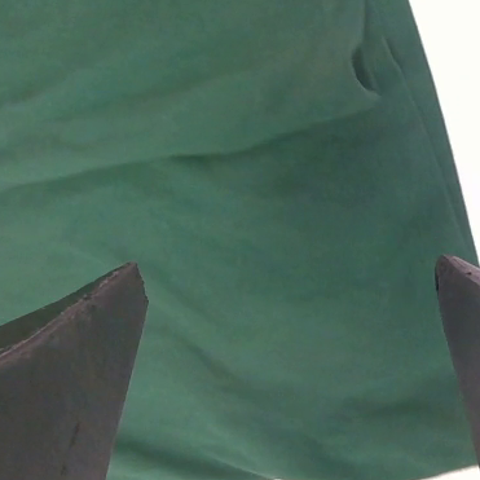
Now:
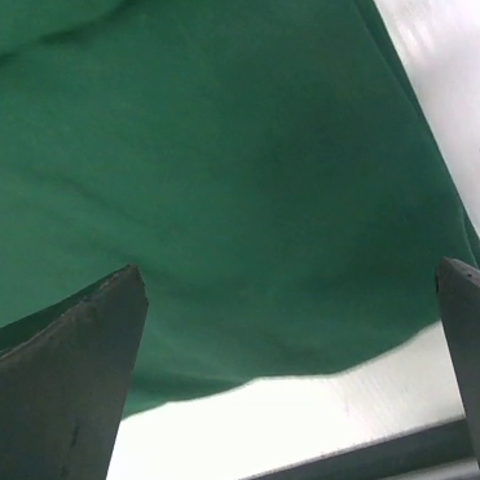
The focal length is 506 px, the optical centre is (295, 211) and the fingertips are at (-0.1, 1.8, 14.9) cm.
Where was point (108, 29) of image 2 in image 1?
[231, 159]
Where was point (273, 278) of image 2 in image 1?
[329, 397]
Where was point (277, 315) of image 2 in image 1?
[326, 428]
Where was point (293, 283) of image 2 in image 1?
[343, 403]
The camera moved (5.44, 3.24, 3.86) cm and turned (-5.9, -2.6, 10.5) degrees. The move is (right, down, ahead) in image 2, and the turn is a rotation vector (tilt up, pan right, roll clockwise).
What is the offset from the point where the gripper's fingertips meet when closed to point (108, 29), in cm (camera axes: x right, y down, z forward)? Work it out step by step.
Match in image 1: (231, 159)
Lens distortion: small
Without the rotation = (231, 159) rotated by (5.9, 2.6, -10.5) degrees = (240, 117)
Parallax in x = 240 - 108 = 132 px
Pixels from centre = 240 - 295 = -55 px
Depth = (focal length * move right - pixels from centre * move ahead) / parallax = (506 * 5.44 - (-55) * 3.86) / 132 = (2752.64 - (-212.3)) / 132 = 2964.94 / 132 = 22.5 cm
Right of the camera = (x - centre x) * depth / focal length = (108 - 295) * 22.5 / 506 = -8.3 cm
Down from the camera = (y - centre y) * depth / focal length = (29 - 211) * 22.5 / 506 = -8.1 cm
From the fingertips = (right, down, depth) - fingertips = (-8.3, -8.1, 22.5) - (-0.1, 1.8, 14.9) = (-8.2, -9.9, 7.6) cm
Between the fingers? no
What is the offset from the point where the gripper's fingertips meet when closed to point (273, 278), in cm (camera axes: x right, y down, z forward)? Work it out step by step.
Match in image 1: (329, 397)
Lens distortion: small
Without the rotation = (329, 397) rotated by (5.9, 2.6, -10.5) degrees = (379, 330)
Parallax in x = 379 - 273 = 106 px
Pixels from centre = 379 - 295 = 84 px
Depth = (focal length * move right - pixels from centre * move ahead) / parallax = (506 * 5.44 - 84 * 3.86) / 106 = (2752.64 - 324.24) / 106 = 2428.4 / 106 = 22.9 cm
Right of the camera = (x - centre x) * depth / focal length = (273 - 295) * 22.9 / 506 = -1.0 cm
Down from the camera = (y - centre y) * depth / focal length = (278 - 211) * 22.9 / 506 = 3.0 cm
From the fingertips = (right, down, depth) - fingertips = (-1.0, 3.0, 22.9) - (-0.1, 1.8, 14.9) = (-0.9, 1.2, 8.0) cm
Between the fingers? no
